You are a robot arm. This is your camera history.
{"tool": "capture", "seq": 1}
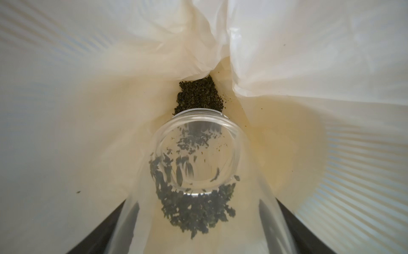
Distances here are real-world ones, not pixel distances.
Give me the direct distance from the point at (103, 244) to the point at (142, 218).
3 cm.

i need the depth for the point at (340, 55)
7 cm.

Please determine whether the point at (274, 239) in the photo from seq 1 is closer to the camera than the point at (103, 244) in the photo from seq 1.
No.

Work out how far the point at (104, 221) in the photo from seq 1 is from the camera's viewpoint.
7 cm.

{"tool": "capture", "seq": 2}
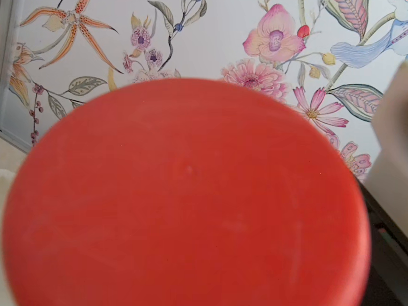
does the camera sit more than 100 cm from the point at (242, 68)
No.

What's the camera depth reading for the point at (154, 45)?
57 cm.

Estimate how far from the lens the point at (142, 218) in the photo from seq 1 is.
9 cm.

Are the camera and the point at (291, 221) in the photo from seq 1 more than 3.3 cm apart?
Yes.

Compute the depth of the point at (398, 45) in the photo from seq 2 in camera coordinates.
50 cm.

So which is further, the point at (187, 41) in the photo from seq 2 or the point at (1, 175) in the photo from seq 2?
The point at (187, 41) in the photo from seq 2.

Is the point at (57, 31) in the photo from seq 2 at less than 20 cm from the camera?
No.

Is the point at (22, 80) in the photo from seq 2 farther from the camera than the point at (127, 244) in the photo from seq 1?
Yes.

